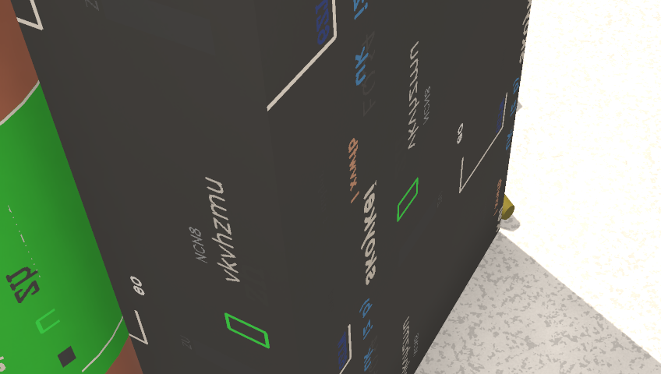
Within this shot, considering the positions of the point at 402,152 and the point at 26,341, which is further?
the point at 26,341

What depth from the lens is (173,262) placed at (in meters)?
0.23

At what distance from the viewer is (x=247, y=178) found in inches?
7.22

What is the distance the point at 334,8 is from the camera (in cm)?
17.5

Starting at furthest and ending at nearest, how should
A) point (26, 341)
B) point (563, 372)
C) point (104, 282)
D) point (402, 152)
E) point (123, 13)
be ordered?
point (563, 372)
point (104, 282)
point (26, 341)
point (402, 152)
point (123, 13)

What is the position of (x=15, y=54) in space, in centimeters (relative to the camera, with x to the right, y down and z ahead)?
(-7.9, -3.3, 21.9)

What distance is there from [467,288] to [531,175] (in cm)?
7.6

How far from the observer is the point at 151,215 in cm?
21.5

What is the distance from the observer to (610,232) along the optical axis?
0.39 m

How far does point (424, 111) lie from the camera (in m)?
0.24

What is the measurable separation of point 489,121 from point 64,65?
16.6cm

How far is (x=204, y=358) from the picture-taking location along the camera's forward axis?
0.25m

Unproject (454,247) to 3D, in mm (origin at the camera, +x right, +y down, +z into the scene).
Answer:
(47, 23, 330)

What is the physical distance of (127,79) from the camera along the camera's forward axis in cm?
18.2

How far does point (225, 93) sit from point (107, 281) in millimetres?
141

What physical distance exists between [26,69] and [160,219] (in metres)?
0.05

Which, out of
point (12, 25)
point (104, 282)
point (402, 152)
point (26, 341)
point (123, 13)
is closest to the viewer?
point (123, 13)

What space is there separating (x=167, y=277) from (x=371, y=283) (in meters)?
0.06

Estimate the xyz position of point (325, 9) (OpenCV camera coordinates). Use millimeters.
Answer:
(-1, -35, 172)

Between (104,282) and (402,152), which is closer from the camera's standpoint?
(402,152)

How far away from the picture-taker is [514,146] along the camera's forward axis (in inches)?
16.95

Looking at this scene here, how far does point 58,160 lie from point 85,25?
7.8cm
